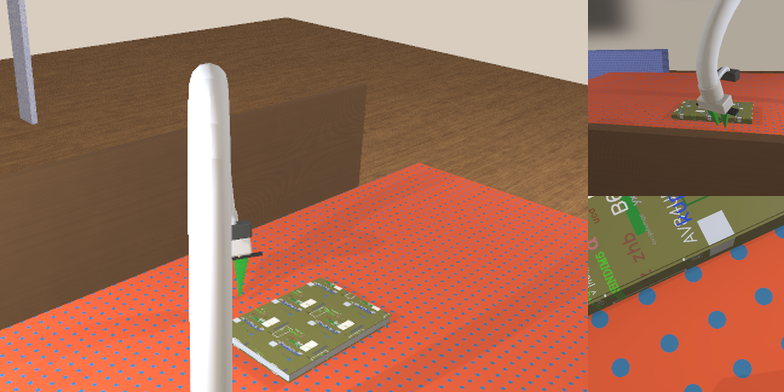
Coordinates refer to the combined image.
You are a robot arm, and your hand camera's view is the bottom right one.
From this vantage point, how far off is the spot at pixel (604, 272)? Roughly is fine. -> ~0.12 m.
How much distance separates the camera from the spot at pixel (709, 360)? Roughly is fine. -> ~0.13 m.
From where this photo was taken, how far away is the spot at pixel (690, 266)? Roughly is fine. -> ~0.13 m.
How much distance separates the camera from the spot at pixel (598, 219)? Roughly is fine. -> ~0.13 m.
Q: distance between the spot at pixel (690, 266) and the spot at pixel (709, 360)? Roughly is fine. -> ~0.04 m.
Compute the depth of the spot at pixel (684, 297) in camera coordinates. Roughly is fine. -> ~0.13 m.
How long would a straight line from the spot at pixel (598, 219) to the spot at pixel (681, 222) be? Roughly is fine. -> ~0.03 m.
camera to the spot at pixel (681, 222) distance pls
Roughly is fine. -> ~0.13 m.
